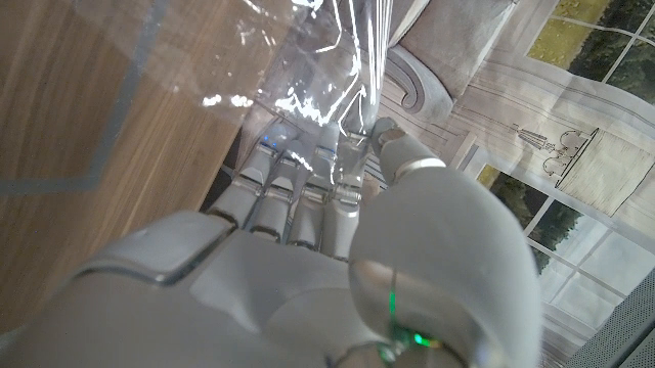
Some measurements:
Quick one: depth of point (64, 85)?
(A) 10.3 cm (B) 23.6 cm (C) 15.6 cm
B
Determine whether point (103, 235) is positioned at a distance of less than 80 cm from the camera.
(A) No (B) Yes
B
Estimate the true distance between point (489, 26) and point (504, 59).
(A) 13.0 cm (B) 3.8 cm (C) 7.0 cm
C
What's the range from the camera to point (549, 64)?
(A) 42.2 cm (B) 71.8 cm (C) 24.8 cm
A
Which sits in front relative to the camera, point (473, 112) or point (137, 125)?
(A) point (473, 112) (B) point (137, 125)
B
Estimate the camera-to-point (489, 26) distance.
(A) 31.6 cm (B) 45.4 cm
B
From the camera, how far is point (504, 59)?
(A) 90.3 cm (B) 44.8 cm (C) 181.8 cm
B
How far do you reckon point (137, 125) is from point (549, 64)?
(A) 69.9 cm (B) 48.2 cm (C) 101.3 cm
A
